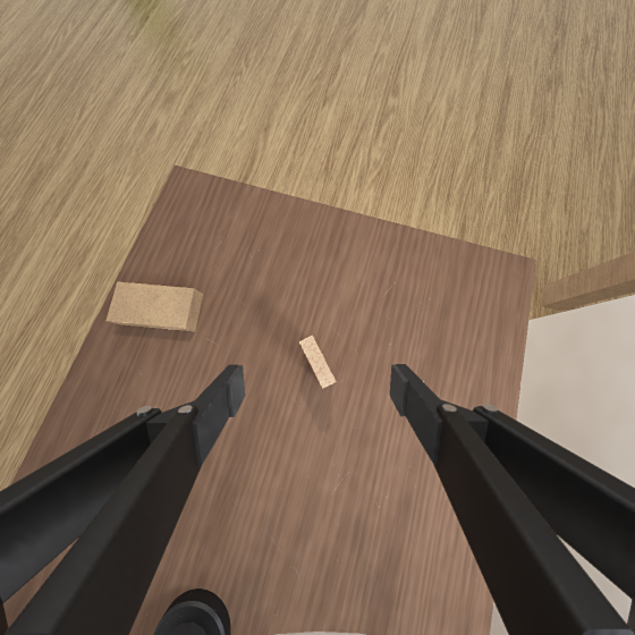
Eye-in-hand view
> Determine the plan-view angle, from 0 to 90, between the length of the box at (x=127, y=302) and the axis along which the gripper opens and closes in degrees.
About 6 deg.
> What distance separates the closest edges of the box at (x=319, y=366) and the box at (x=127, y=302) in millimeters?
About 177 millimetres.
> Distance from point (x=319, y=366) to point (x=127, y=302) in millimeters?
About 316 millimetres.
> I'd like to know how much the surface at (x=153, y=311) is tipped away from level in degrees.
About 0 deg.
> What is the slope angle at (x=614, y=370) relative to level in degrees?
About 90 deg.
